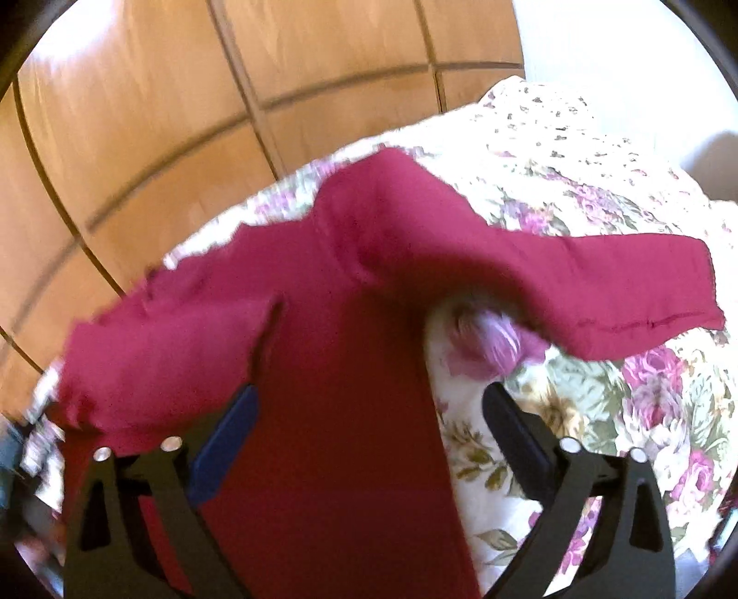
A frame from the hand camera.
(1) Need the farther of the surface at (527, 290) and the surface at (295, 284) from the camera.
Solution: the surface at (295, 284)
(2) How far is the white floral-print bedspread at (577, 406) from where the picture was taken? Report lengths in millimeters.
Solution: about 115 millimeters
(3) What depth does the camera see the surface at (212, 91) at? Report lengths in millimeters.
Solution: about 296 millimeters
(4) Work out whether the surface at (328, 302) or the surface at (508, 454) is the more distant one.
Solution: the surface at (328, 302)
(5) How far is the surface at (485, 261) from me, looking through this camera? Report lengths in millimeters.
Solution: about 107 millimeters
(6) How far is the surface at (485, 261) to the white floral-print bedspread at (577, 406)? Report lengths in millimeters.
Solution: about 97 millimeters
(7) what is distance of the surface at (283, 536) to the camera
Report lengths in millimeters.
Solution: about 97 millimeters
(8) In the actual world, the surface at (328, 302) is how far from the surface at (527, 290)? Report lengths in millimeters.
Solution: about 124 millimeters
